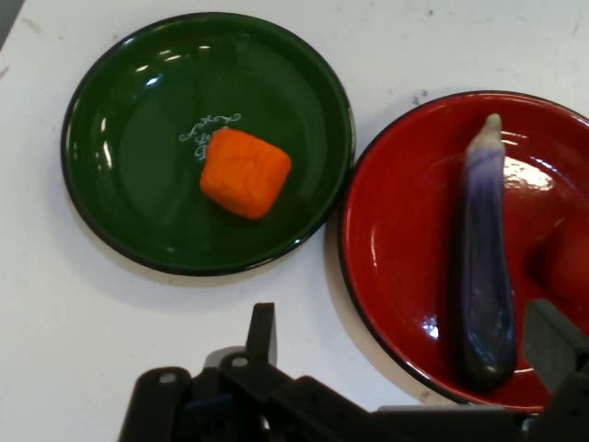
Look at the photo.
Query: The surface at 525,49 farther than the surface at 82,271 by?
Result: 7.6 cm
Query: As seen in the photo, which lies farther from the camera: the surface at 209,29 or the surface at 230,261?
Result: the surface at 209,29
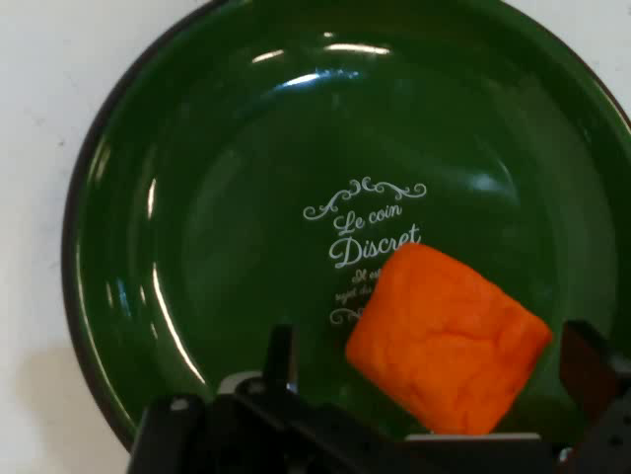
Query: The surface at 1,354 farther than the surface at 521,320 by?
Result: 3.9 cm
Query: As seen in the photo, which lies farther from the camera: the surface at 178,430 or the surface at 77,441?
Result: the surface at 77,441
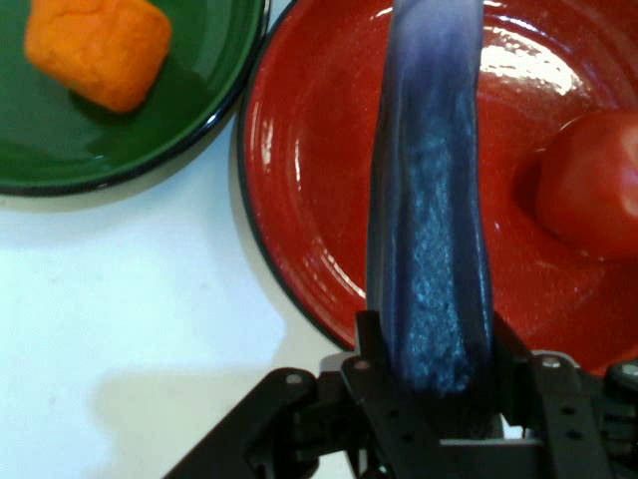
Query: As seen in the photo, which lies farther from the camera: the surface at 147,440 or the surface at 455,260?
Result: the surface at 147,440
